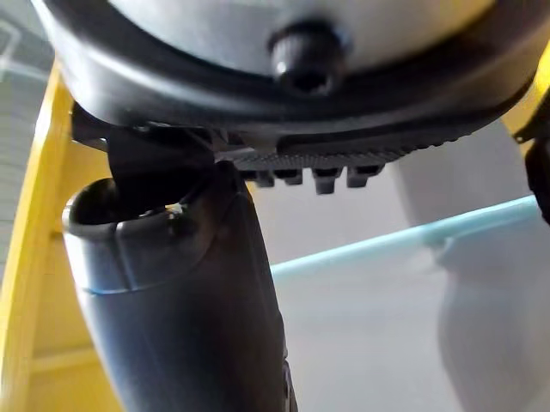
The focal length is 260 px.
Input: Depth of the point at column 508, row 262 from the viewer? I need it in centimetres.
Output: 16.6cm
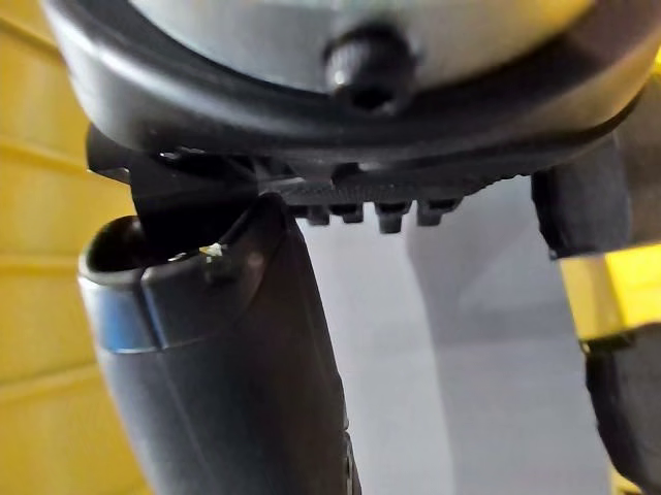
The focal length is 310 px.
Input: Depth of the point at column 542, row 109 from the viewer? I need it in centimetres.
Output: 5.8cm
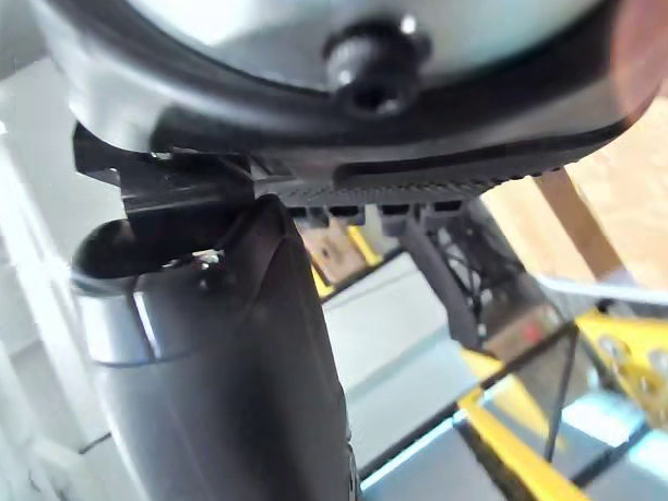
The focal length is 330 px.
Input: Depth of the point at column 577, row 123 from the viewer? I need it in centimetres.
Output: 5.7cm
